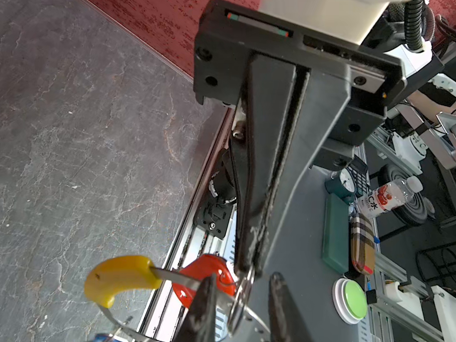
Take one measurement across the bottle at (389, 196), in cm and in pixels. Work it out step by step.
Actual span ≈ 18.0 cm
Opposite edges: (359, 211), (420, 181)
Span in pixels = √((420 − 359)² + (211 − 181)²) = 68 px
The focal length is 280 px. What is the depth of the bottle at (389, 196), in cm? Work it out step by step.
Depth = focal length × actual span / span in pixels = 280 × 18.0 / 68 = 74.1 cm
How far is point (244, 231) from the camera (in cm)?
10.4
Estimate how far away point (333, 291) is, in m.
0.652
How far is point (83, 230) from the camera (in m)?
0.433
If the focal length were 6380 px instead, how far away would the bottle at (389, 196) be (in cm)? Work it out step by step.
Depth = focal length × actual span / span in pixels = 6380 × 18.0 / 68 = 1688.8 cm
